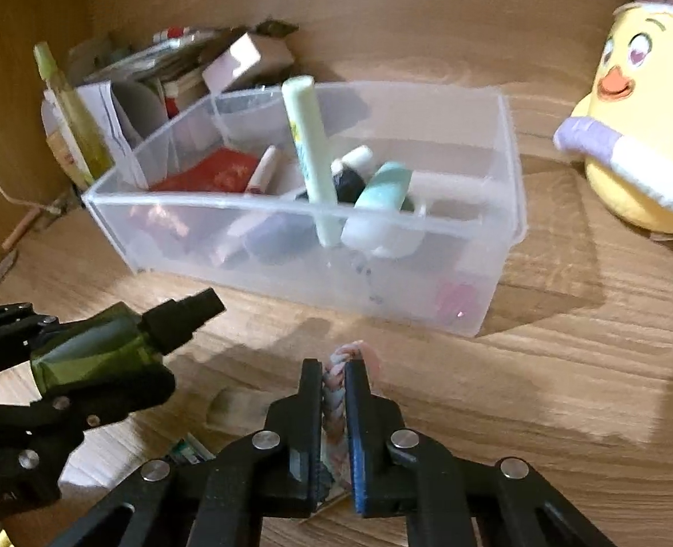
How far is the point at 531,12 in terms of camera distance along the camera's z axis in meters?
0.217

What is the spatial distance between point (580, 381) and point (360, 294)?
124mm

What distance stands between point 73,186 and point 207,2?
1.035 feet

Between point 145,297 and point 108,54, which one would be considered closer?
point 145,297

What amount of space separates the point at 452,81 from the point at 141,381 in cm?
35.6

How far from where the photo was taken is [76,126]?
29.6 centimetres

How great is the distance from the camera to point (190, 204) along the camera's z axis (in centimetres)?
16.2

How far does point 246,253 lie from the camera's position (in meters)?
0.184

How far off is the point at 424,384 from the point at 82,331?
154 millimetres

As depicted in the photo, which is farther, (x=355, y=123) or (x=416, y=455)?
(x=355, y=123)

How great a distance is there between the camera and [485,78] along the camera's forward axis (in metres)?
0.287

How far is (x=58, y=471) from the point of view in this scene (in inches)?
2.85

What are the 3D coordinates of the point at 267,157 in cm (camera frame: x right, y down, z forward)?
(-6.1, -10.4, 29.9)

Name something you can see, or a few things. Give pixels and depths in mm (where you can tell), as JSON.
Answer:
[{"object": "bin", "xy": [449, 242], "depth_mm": 127}, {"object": "soft pink-white braided cord", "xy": [335, 396]}]

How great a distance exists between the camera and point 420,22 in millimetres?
270

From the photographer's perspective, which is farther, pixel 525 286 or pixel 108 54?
pixel 108 54

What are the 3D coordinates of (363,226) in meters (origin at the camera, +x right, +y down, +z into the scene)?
(0.010, -0.018, 0.137)

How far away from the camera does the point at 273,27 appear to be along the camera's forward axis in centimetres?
29.7
